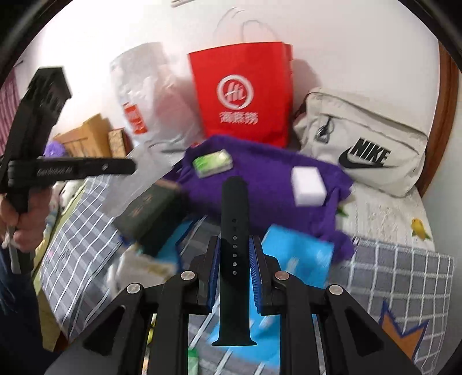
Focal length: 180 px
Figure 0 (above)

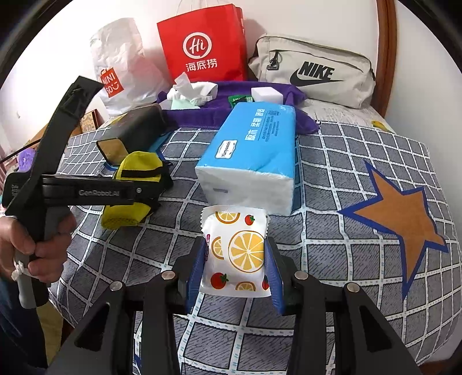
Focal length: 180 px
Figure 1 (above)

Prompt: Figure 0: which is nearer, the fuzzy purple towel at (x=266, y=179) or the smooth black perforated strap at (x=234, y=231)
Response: The smooth black perforated strap.

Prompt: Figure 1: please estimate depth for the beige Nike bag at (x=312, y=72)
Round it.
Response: 13 inches.

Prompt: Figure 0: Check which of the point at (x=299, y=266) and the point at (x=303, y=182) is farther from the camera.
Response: The point at (x=303, y=182).

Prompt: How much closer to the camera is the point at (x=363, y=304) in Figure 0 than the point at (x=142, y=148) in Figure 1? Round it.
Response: 4 inches.

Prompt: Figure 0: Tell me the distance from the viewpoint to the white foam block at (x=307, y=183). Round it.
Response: 12 inches.

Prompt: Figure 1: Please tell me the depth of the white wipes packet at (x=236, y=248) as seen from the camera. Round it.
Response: 5 inches.

